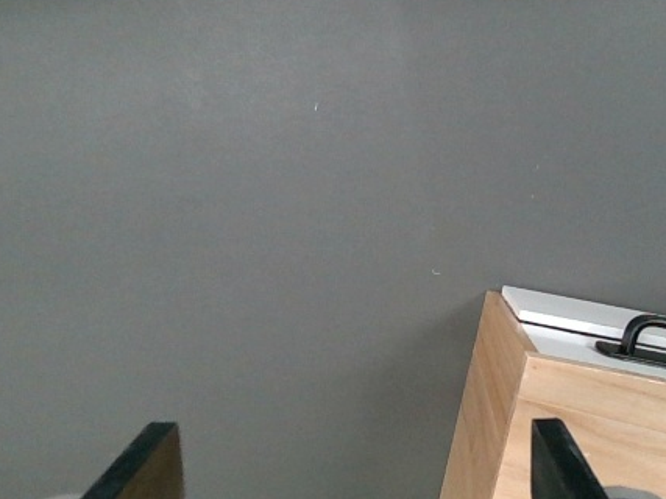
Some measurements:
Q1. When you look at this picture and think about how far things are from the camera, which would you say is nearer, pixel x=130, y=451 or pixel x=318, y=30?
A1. Pretty sure it's pixel x=130, y=451.

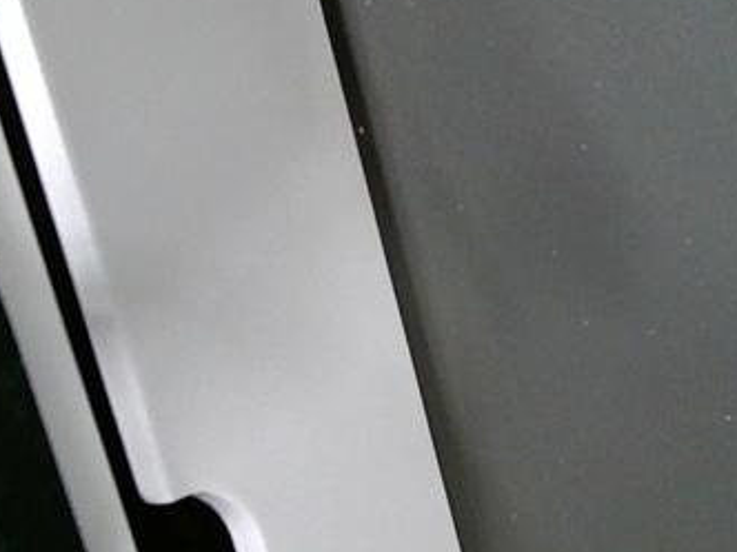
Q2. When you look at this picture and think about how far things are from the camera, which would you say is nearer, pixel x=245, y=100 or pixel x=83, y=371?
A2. Pretty sure it's pixel x=83, y=371.

